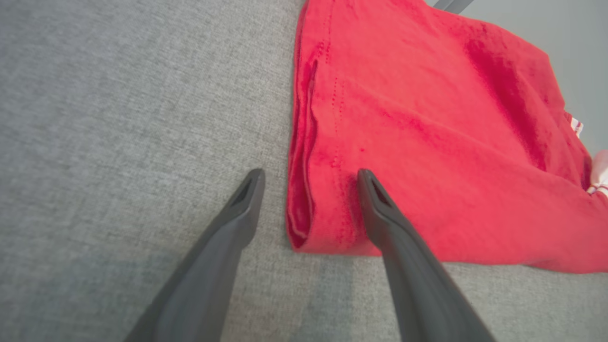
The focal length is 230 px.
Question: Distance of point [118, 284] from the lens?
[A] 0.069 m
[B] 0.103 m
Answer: A

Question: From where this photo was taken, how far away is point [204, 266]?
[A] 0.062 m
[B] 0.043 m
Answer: A

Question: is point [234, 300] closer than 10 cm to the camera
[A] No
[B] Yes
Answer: B

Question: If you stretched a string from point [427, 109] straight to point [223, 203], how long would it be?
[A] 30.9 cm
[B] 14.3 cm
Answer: B

